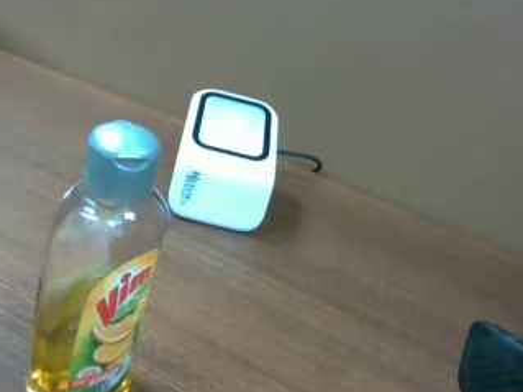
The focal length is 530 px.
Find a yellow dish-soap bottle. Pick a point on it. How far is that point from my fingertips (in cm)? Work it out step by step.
Where the fingertips would meet: pixel (203, 346), depth ≈ 9.5 cm
Yellow dish-soap bottle: pixel (113, 210), depth ≈ 22.6 cm
Ahead = object depth - fingertip depth = 22.6 - 9.5 = 13.1 cm
Right of the fingertips ≈ -3.8 cm
Down from the fingertips ≈ -1.0 cm
Straight-line distance = √(ahead² + right² + down²) = √(13.1² + (-3.8)² + (-1.0)²) = 13.7 cm
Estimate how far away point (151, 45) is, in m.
0.677
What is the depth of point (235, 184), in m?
0.462
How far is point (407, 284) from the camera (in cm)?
47.1
